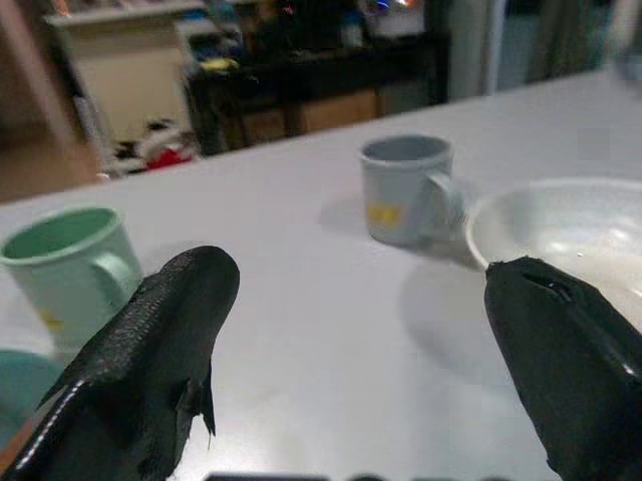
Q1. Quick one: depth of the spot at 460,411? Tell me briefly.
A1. The range from the camera to the spot at 460,411 is 0.210 m.

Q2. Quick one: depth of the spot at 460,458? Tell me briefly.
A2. The range from the camera to the spot at 460,458 is 0.190 m.

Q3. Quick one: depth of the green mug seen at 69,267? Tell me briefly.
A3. The range from the camera to the green mug seen at 69,267 is 0.249 m.

